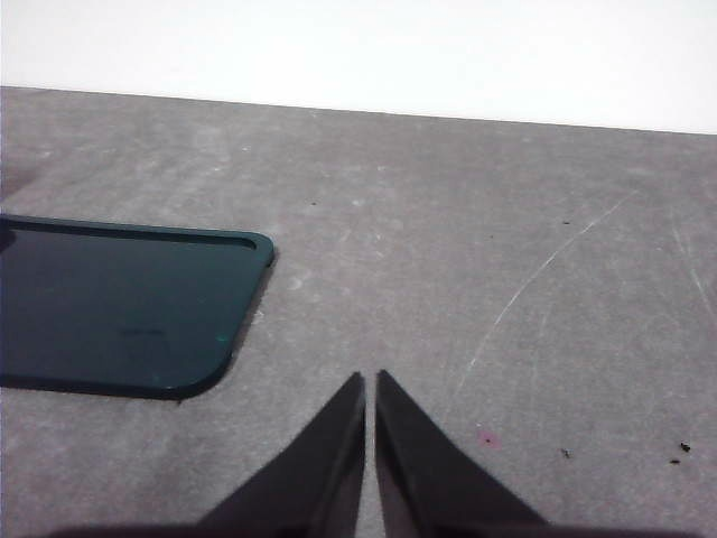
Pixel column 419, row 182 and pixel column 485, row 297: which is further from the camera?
pixel column 419, row 182

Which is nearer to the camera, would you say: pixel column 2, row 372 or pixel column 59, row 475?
pixel column 59, row 475

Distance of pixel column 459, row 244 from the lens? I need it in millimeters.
409 millimeters

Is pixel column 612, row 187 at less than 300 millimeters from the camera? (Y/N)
N

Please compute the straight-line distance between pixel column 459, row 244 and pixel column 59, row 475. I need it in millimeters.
301 millimeters

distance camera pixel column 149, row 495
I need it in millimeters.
217 millimeters

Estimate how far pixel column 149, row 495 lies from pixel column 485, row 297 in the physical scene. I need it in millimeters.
232 millimeters

